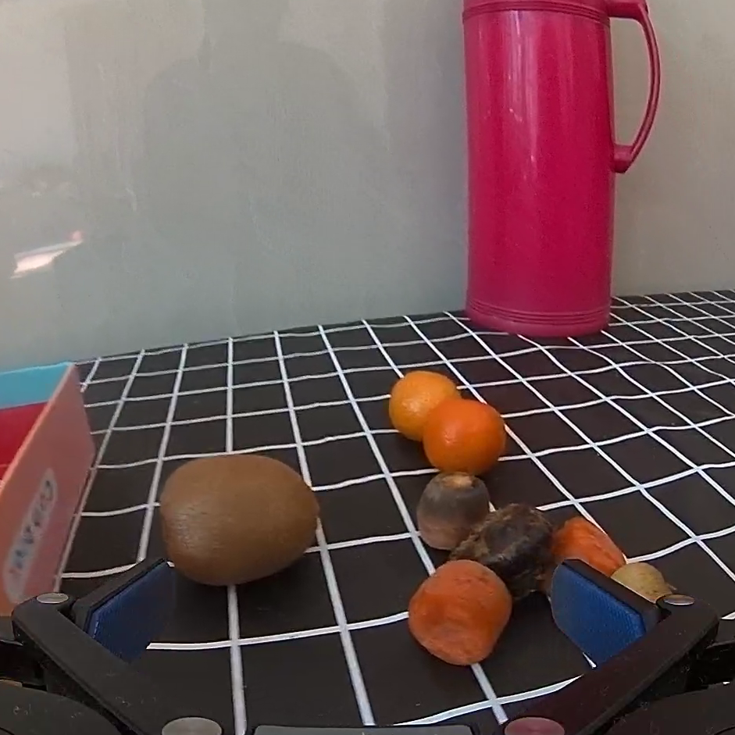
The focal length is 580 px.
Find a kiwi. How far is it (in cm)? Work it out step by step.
Location: (236, 516)
Edges: (163, 530), (317, 506)
Apparent span = sqrt((317 - 163)^2 + (530 - 506)^2) = 156 px
Physical span ≈ 5.8 cm
Distance = focal length * physical span / apparent span = 580 * 5.8 / 156 = 21.6 cm
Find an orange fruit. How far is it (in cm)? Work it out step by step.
Location: (418, 393)
Edges: (394, 427), (440, 374)
Apparent span = sqrt((440 - 394)^2 + (427 - 374)^2) = 70 px
Physical span ≈ 3.7 cm
Distance = focal length * physical span / apparent span = 580 * 3.7 / 70 = 30.7 cm
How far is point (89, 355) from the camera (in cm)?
49.7
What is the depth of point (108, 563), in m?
0.224
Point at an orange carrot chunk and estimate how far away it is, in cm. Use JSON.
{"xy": [462, 608], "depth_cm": 16.6}
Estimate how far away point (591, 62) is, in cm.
36.8
